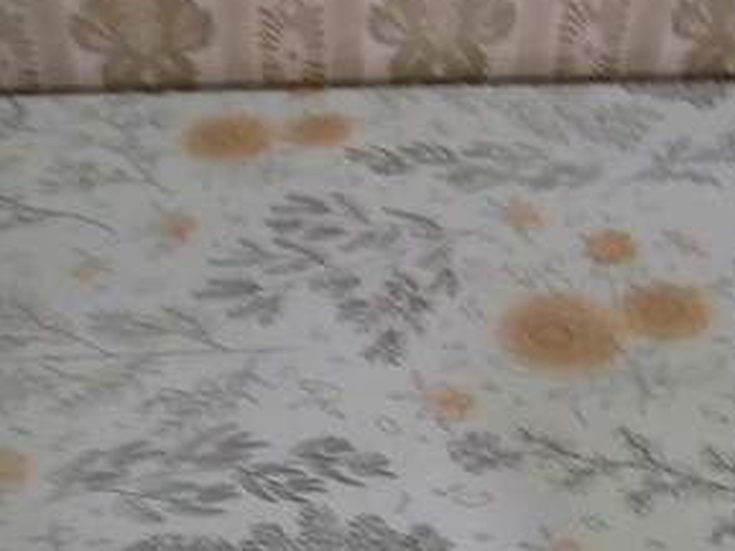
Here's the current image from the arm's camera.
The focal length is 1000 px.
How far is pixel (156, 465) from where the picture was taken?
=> Pixel (156, 465) appears at a camera distance of 30.9 cm.
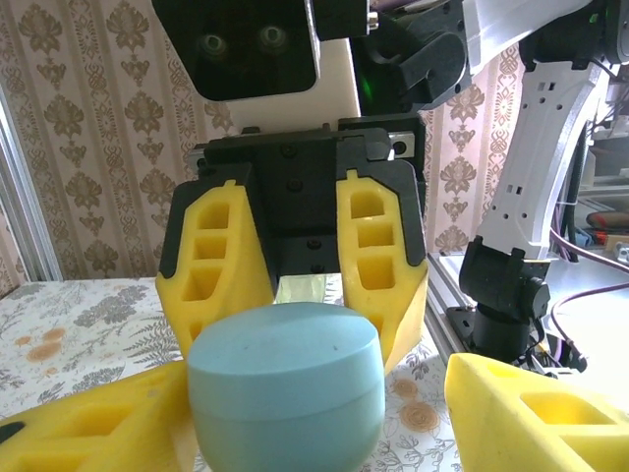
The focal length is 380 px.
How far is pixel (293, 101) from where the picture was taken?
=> Pixel (293, 101) appears at a camera distance of 15.0 cm.
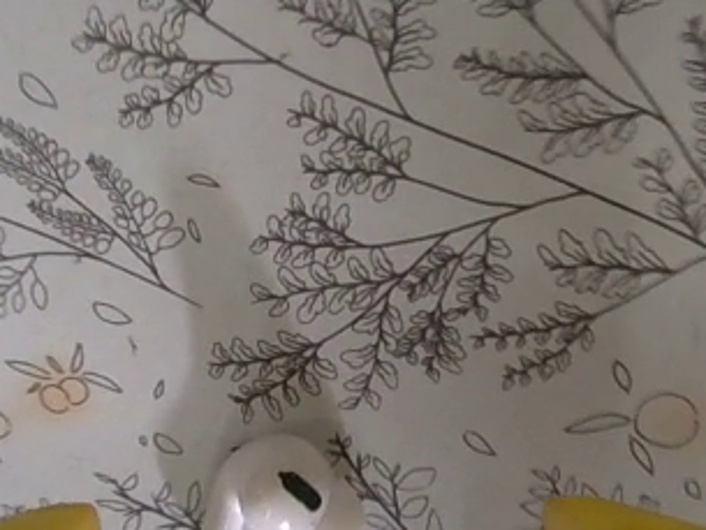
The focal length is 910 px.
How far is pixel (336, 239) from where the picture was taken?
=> Pixel (336, 239) appears at a camera distance of 13.6 cm.
